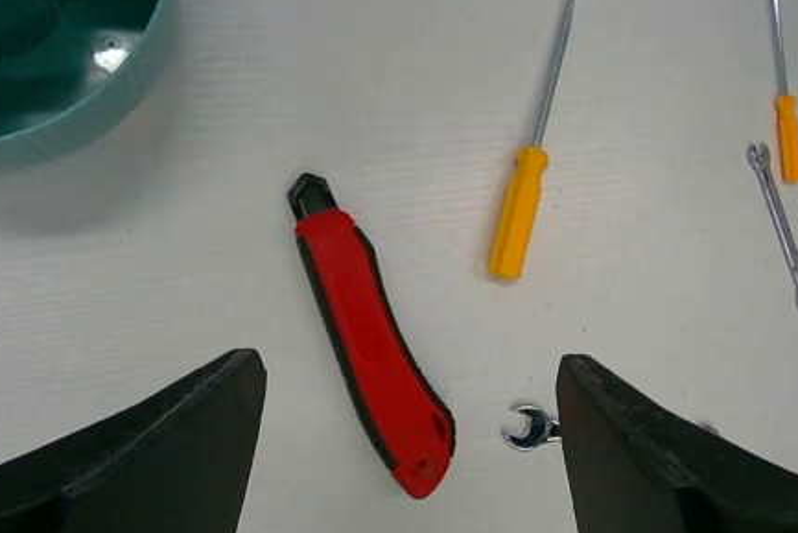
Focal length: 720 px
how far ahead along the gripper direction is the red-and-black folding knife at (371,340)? approx. 10.7 cm
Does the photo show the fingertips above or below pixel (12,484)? above
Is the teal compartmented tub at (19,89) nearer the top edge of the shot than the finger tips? yes
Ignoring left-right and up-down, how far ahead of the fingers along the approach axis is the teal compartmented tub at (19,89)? approx. 15.7 cm
